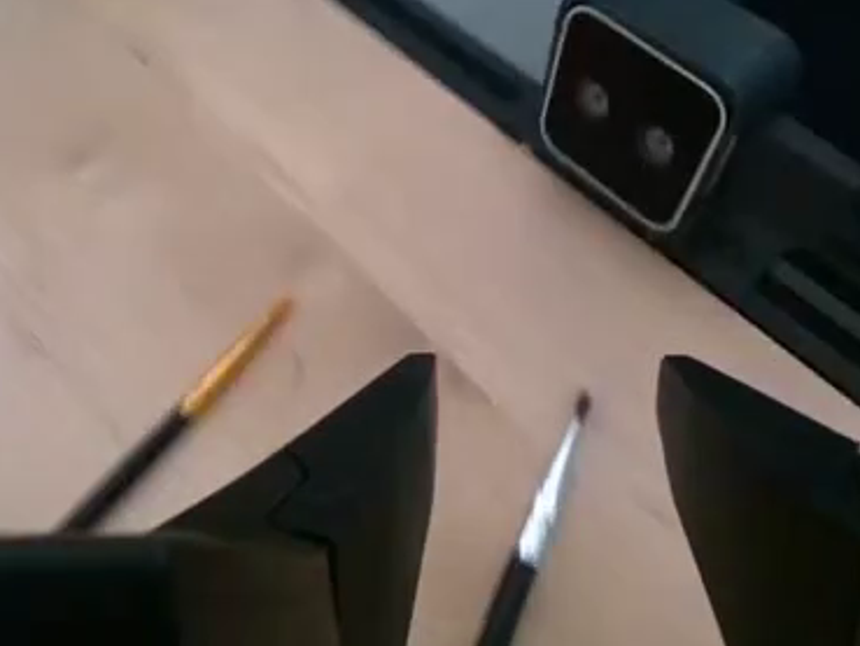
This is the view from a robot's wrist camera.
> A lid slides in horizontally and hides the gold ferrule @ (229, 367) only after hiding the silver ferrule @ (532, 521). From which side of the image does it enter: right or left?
right
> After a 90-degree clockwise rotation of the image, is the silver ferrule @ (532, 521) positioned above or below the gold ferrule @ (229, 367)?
below
